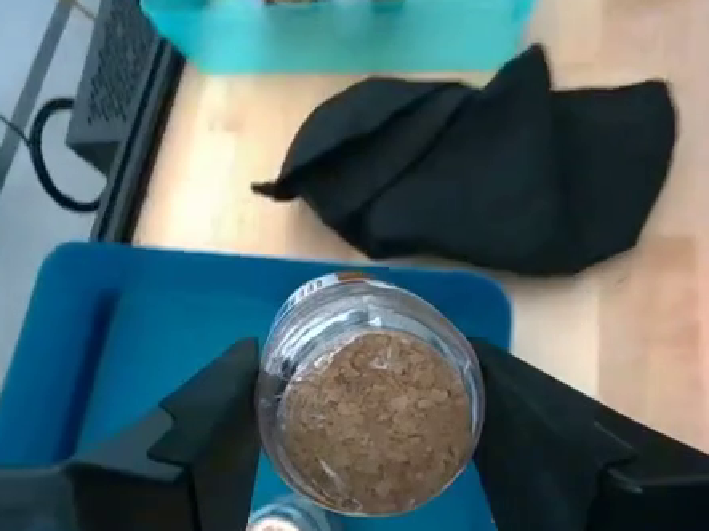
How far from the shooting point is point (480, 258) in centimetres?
27.1

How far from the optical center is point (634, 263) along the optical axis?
0.29 m

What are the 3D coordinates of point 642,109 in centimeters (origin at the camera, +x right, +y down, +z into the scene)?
(15.2, -8.3, 28.7)

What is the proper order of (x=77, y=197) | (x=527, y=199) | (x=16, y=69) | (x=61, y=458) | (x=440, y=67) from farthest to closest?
(x=16, y=69) → (x=77, y=197) → (x=440, y=67) → (x=61, y=458) → (x=527, y=199)

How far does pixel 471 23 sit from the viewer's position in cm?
31.1

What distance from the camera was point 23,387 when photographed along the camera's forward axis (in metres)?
0.26

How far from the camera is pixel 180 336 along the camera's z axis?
0.32m

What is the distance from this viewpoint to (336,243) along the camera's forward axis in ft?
1.05

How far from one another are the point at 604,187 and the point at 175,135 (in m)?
0.28

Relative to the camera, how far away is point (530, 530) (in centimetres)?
7.7

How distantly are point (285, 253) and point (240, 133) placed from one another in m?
0.10

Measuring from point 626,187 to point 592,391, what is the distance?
0.11 metres

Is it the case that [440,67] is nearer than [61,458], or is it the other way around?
[61,458]

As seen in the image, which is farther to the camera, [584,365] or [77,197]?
[77,197]

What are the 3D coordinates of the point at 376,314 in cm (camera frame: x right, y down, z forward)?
(0.3, 0.8, 8.3)

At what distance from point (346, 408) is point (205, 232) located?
28.5cm

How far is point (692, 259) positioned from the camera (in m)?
0.29

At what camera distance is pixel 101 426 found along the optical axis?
0.30m

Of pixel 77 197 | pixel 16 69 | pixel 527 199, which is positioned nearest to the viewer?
pixel 527 199

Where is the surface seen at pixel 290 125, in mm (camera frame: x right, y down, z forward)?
(-45, -97, 359)

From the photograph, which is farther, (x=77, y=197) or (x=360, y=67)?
(x=77, y=197)

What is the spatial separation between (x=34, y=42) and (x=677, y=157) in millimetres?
1956

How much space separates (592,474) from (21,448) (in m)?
0.30
